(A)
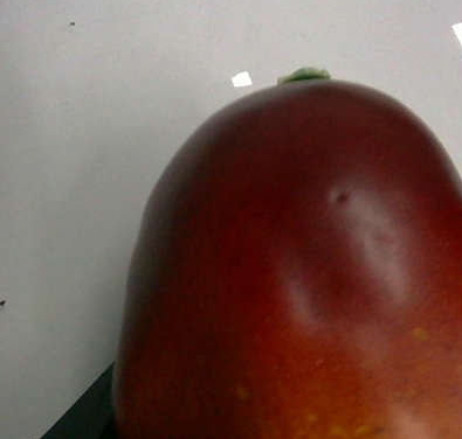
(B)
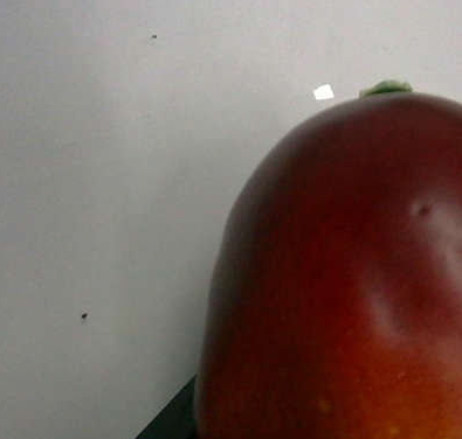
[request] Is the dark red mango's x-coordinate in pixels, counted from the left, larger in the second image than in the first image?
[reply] yes
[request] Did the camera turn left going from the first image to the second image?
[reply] yes
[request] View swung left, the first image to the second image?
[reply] yes
